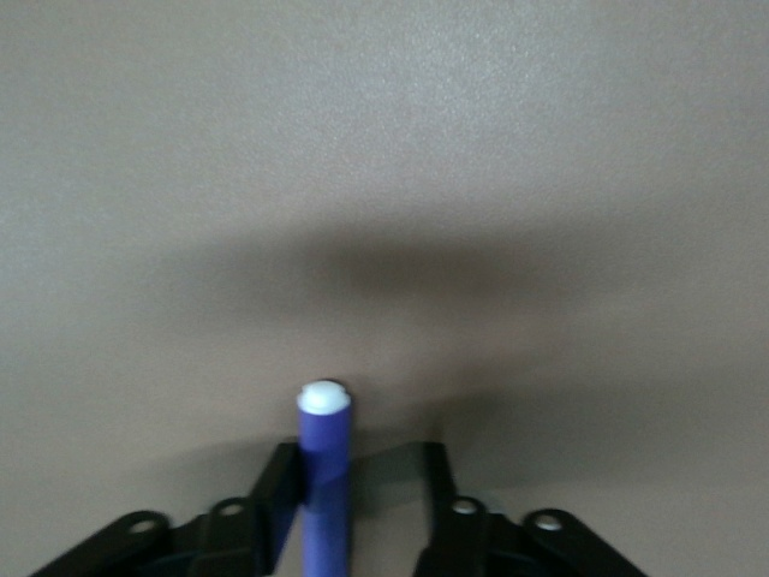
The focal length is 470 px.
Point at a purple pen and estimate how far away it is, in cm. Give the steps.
Location: (325, 399)
Opposite edges: (305, 478), (347, 478)
Span in pixels = 347 - 305 = 42 px
Real span ≈ 1.3 cm
Distance = focal length × real span / span in pixels = 470 × 1.3 / 42 = 14.5 cm
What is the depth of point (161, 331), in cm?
14.3
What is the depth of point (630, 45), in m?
0.118
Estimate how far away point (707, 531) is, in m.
0.150
